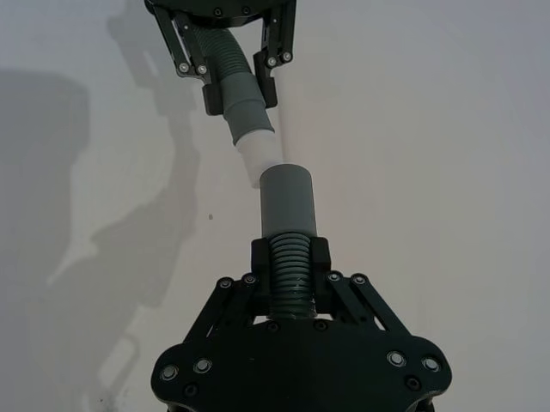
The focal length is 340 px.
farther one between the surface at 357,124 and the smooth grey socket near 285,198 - the surface at 357,124
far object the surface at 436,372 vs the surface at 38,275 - the surface at 38,275
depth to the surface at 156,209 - 11in
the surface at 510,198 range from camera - 16in
